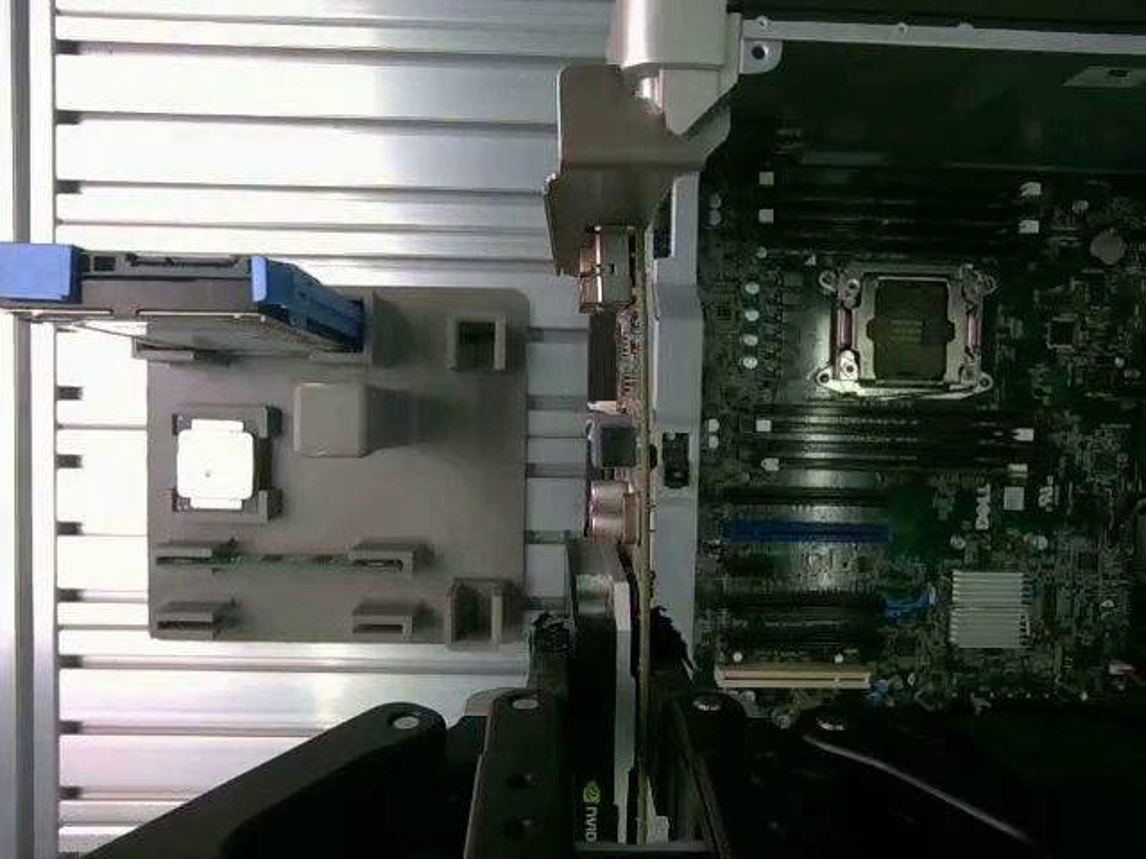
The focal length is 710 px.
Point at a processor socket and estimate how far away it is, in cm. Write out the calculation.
Location: (905, 321)
Edge pixels: (831, 329), (981, 333)
Span in the image = sqrt((981 - 831)^2 + (333 - 329)^2) = 150 px
Actual span: about 8.6 cm
Depth = focal length * actual span / span in the image = 710 * 8.6 / 150 = 40.7 cm
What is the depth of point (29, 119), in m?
0.406
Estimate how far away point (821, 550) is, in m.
0.404
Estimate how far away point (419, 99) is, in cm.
40.8
